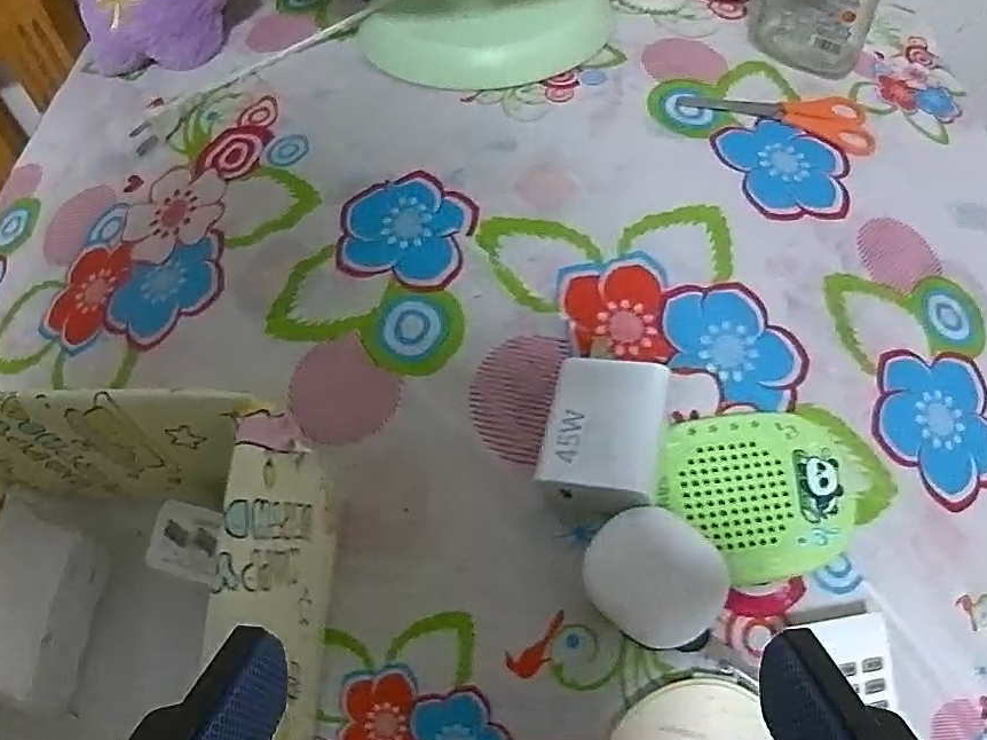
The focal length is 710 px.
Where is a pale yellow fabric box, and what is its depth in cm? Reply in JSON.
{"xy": [275, 514], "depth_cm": 21.1}
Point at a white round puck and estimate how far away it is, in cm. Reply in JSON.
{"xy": [654, 579], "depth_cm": 25.3}
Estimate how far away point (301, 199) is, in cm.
36.2
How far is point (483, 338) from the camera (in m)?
0.32
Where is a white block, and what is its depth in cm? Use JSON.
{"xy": [33, 596], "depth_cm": 23.6}
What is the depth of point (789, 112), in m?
0.38
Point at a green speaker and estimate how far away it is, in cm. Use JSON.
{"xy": [768, 485], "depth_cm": 28.5}
